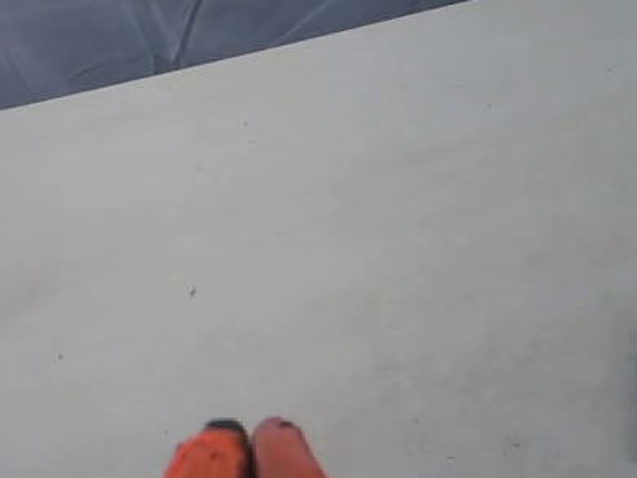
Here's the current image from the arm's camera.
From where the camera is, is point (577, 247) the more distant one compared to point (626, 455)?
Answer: yes
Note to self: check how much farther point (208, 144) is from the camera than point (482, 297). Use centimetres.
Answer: 10.3
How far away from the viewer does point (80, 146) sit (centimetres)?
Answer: 56.5
